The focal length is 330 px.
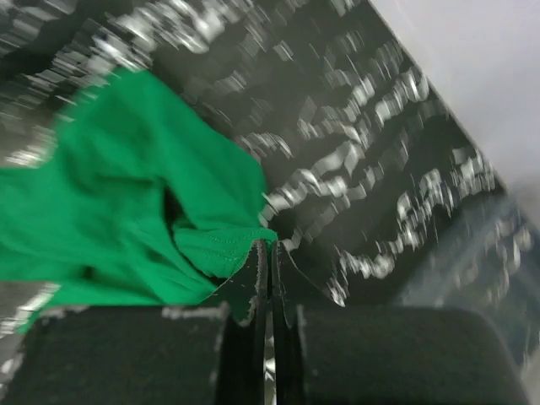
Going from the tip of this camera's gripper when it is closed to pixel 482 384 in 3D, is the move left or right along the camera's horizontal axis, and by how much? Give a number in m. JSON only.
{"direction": "right", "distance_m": 0.020}

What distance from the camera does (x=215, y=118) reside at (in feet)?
1.116

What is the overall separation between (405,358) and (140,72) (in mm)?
332

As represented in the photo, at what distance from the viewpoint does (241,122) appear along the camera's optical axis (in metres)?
0.347

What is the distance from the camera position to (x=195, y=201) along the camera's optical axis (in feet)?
0.930

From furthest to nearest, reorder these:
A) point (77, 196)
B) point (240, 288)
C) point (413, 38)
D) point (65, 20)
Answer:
point (413, 38)
point (65, 20)
point (77, 196)
point (240, 288)

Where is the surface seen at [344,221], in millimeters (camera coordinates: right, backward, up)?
(80, -373, -17)

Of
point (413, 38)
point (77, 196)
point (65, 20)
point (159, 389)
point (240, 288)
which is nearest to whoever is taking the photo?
point (159, 389)

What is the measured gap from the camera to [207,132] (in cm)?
30.9

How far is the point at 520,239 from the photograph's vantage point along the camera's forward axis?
0.439 meters

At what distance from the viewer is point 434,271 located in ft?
1.311

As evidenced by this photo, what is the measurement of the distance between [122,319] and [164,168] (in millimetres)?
265

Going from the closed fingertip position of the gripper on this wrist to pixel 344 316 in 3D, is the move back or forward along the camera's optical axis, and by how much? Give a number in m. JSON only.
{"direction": "back", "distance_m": 0.116}

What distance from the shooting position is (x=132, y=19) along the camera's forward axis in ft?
1.059

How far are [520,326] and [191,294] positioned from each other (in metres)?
0.432

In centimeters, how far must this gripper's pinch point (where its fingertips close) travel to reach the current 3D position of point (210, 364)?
11.7

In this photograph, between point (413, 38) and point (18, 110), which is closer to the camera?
point (18, 110)

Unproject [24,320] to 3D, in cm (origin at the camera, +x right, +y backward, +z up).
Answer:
(-21.9, -28.8, -10.1)

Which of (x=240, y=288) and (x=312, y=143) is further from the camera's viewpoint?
(x=312, y=143)

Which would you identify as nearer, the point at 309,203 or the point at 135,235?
the point at 135,235

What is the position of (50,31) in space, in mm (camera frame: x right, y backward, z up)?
(-207, -303, 162)

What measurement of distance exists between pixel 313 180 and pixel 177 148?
0.153 m

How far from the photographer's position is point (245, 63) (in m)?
0.351

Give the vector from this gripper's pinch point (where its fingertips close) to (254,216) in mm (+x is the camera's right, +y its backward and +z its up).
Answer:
(-17, -171, 9)

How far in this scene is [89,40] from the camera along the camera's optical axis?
0.312m

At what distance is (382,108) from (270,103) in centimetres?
13.9

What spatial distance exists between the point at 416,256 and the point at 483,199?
0.126 metres
